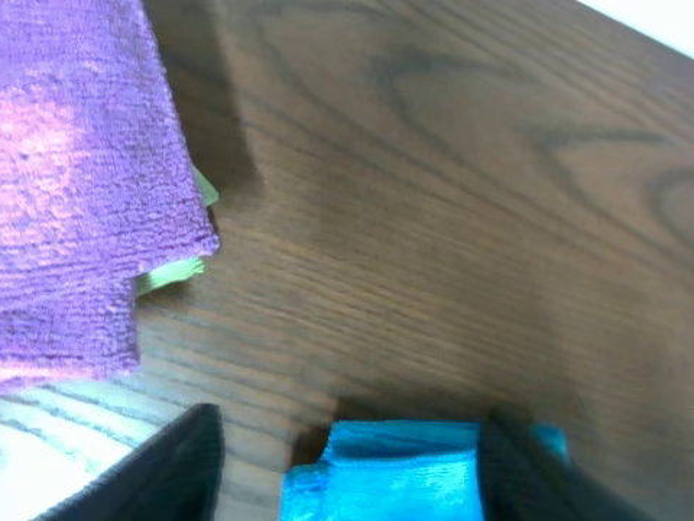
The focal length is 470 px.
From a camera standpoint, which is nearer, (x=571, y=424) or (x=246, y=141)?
(x=246, y=141)

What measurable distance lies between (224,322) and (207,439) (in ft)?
0.536

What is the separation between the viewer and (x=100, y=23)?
0.539ft

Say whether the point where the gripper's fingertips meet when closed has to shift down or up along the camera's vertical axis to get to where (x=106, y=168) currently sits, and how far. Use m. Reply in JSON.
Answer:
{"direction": "up", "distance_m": 0.066}

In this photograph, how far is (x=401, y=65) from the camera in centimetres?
27.7

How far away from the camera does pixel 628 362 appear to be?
310mm

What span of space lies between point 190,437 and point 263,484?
196mm

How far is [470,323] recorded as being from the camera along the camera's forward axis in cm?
28.3

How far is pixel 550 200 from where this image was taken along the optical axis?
0.979 feet

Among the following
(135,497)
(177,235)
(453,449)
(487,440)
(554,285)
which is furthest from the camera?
(554,285)

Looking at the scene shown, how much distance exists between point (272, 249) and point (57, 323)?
4.32 inches

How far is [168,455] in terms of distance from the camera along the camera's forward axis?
0.071m

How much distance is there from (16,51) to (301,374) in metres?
0.188

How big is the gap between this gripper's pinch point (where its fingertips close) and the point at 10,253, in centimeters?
13.0

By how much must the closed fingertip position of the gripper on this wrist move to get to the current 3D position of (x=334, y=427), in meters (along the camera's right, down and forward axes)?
(-0.005, 0.052, 0.146)

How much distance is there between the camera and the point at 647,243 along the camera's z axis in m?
0.316

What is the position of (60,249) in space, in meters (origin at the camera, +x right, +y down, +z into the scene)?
(-0.097, -0.004, 0.158)

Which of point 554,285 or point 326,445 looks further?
point 554,285

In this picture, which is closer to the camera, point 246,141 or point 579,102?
point 246,141

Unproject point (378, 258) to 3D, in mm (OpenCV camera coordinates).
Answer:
(18, -1, 270)

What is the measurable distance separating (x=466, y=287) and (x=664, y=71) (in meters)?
0.212

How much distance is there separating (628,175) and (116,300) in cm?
31.6

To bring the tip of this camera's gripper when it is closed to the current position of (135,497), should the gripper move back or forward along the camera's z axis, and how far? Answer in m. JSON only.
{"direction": "back", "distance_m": 0.035}

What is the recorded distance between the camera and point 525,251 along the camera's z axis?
0.962 ft

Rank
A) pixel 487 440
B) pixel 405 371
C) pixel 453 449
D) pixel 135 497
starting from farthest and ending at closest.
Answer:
1. pixel 405 371
2. pixel 453 449
3. pixel 487 440
4. pixel 135 497

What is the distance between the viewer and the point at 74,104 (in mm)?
157

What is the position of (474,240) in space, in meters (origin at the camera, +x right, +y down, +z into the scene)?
(0.077, -0.012, 0.285)
